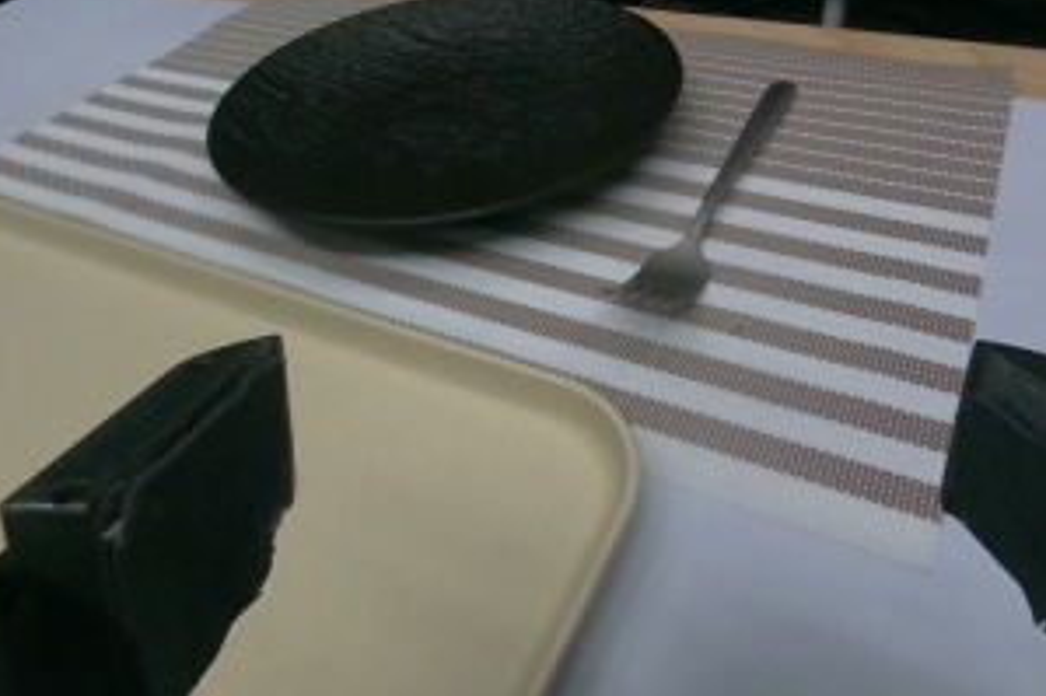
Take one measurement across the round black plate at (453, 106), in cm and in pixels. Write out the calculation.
Physical size ~ 20.2 cm
Opposite edges: (207, 142), (678, 74)
Size in pixels = sqrt((678 - 207)**2 + (142 - 74)**2) = 476 px
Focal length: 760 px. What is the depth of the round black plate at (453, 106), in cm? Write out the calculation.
Distance = focal length * physical size / size in pixels = 760 * 20.2 / 476 = 32.3 cm
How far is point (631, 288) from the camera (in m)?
0.263
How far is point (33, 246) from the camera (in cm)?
31.2
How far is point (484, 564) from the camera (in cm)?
19.2
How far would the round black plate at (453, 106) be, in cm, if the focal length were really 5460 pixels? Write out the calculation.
Distance = focal length * physical size / size in pixels = 5460 * 20.2 / 476 = 231.7 cm
